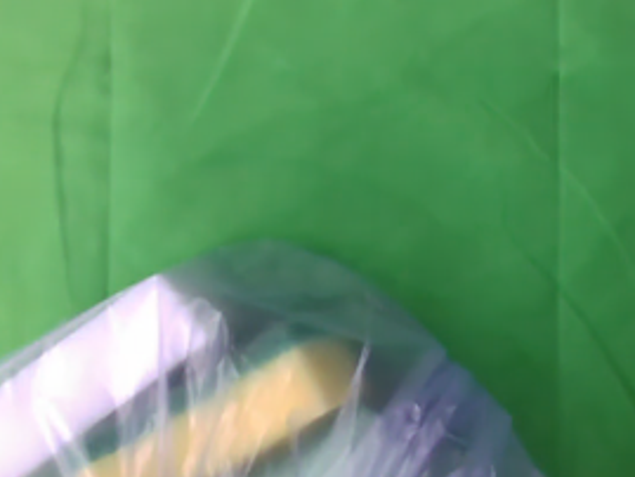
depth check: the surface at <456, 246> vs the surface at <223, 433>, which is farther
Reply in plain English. The surface at <456, 246> is more distant.
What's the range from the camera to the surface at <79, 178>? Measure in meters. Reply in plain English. Around 0.435 m.
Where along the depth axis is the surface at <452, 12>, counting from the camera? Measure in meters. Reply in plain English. It's about 0.419 m away.
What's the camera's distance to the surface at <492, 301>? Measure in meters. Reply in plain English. About 0.421 m from the camera.
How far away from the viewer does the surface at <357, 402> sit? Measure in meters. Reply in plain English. It's roughly 0.347 m from the lens.
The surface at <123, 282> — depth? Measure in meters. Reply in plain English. The depth is 0.434 m.
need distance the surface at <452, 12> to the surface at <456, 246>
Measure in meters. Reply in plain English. They're about 0.093 m apart.
